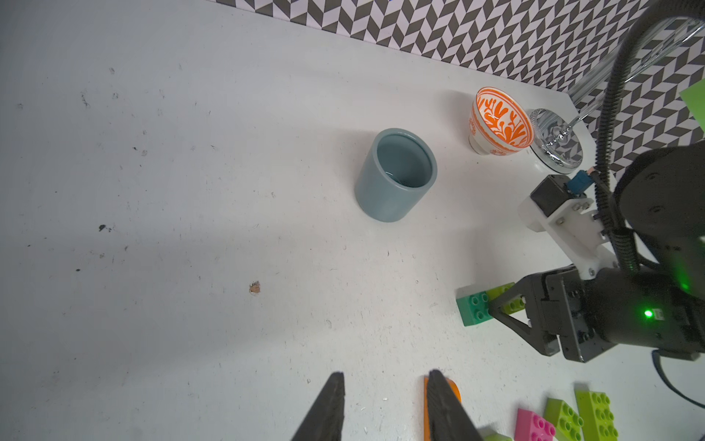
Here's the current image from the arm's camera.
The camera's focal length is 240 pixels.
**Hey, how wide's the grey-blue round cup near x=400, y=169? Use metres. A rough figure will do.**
0.07 metres.

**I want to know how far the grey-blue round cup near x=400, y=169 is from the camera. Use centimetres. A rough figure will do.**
31 centimetres.

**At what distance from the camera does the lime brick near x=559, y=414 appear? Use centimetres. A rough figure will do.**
28 centimetres.

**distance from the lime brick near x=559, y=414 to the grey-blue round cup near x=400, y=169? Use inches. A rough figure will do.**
13 inches.

